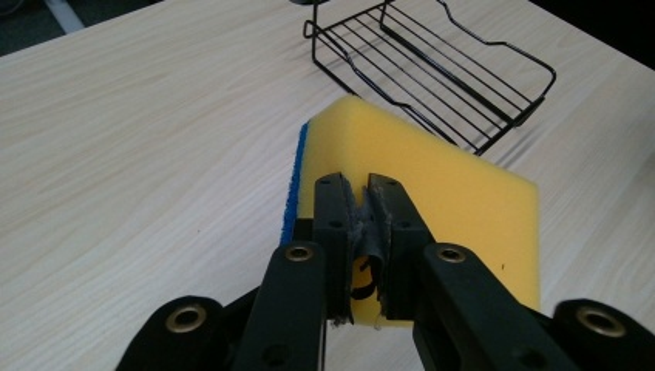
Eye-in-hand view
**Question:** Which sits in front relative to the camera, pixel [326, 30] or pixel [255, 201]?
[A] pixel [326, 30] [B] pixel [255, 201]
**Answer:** B

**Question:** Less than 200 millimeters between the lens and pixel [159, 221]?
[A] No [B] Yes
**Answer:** A

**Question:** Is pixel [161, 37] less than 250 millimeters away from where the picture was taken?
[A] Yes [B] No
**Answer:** B

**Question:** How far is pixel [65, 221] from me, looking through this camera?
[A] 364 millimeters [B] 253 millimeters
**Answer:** B

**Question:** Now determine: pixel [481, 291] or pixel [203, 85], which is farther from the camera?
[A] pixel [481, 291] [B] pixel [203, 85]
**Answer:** B

